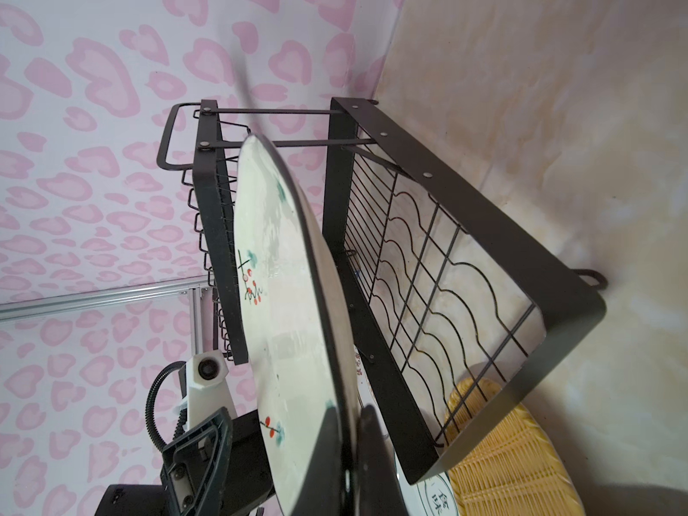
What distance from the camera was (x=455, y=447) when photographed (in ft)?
0.850

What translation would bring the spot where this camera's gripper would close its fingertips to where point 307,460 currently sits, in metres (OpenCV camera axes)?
(-0.020, 0.052, 0.062)

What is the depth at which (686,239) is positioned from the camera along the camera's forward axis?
14.7 cm

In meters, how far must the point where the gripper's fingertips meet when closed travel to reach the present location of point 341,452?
0.023

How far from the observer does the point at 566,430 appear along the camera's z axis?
222mm

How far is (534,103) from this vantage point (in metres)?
0.214

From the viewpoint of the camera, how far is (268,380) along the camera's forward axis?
0.202m

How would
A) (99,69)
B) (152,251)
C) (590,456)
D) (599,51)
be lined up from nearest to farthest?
(599,51) → (590,456) → (99,69) → (152,251)

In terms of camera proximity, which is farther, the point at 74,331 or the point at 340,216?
the point at 74,331

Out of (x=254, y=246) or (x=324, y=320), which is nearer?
(x=324, y=320)

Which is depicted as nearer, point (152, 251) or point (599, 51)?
point (599, 51)

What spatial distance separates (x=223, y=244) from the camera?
271 millimetres

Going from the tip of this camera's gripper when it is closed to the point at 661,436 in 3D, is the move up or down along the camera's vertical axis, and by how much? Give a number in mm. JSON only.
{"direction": "down", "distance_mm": 47}

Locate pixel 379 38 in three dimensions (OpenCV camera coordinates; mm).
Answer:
(50, -295, 414)

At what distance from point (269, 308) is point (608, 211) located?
0.719 ft

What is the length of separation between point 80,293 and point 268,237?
3.122 ft

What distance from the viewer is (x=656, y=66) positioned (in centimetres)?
15.1

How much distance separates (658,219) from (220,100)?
1.649 ft

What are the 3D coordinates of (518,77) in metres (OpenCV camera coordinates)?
(0.135, -0.131, 0.223)

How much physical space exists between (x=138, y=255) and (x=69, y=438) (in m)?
0.447

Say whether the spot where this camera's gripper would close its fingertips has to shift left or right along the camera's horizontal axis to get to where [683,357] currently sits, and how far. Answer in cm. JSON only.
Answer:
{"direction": "right", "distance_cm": 18.4}

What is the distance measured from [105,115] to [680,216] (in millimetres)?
617

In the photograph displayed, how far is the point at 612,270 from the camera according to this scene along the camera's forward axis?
0.589ft

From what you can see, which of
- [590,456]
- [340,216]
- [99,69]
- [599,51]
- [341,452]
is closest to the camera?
[341,452]

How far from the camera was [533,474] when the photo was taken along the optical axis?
0.234 meters

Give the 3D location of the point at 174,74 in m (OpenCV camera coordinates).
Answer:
(-0.231, -0.235, 0.398)

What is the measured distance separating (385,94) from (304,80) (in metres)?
0.128
